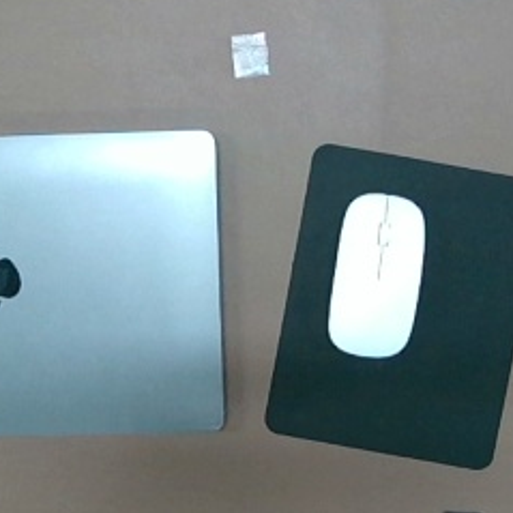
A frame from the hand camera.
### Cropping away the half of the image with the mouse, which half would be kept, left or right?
left

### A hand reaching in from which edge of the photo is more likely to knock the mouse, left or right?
right

